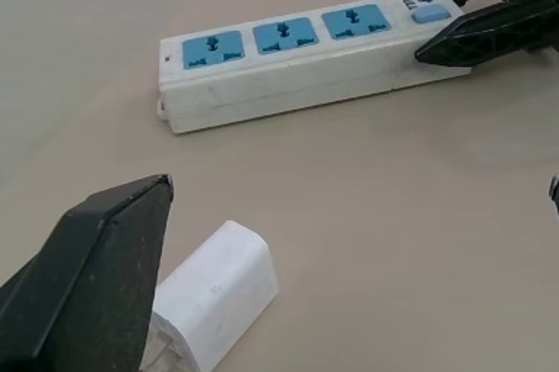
- If this photo were rotated 90 degrees clockwise, would the power strip be above or below the blue switch?
(a) above
(b) below
- a
- Which is horizontally closer to the left edge of the image, the power strip or the blue switch?
(a) the blue switch
(b) the power strip
- b
